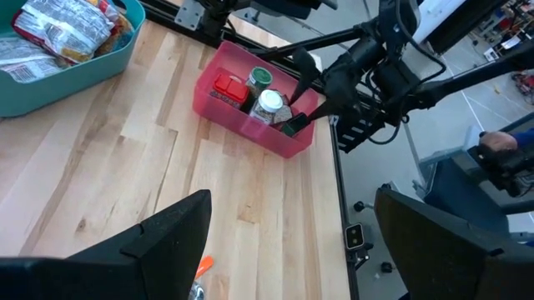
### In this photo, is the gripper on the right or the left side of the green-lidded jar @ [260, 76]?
right

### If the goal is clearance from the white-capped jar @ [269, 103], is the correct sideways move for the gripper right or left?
right

